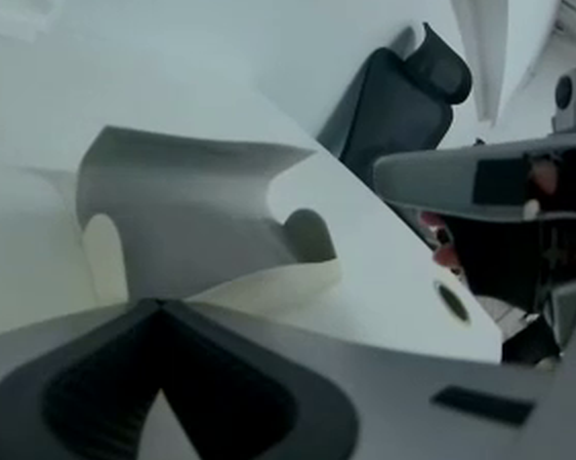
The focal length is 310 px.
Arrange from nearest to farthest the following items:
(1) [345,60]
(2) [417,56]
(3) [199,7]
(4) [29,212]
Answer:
(4) [29,212]
(3) [199,7]
(1) [345,60]
(2) [417,56]

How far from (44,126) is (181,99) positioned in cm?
19.3

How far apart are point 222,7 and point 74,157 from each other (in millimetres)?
410

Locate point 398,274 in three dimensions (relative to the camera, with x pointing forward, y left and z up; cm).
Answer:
(35.4, -11.8, -4.8)

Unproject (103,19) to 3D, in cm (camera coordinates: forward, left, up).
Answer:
(29.7, 23.1, 28.1)

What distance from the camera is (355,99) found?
39.08 inches

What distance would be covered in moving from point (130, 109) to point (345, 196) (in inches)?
11.26

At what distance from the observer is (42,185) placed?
0.427 ft

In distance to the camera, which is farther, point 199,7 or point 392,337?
point 199,7

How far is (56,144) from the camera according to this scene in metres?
0.15

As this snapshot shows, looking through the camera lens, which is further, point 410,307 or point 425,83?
point 425,83

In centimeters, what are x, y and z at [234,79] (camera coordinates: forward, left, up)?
(54.7, 8.9, 28.8)

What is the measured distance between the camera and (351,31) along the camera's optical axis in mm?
710

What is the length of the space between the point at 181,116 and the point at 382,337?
0.27 metres

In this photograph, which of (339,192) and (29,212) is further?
(339,192)

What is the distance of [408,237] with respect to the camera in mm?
461

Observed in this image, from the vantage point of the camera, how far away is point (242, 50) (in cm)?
51.8

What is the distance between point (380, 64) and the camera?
0.87 m

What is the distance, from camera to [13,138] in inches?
5.15

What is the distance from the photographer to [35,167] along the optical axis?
0.438 feet

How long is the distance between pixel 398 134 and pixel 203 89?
2.799ft

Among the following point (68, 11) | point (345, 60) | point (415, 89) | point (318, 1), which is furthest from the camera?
point (415, 89)

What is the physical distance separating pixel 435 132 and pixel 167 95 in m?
1.16
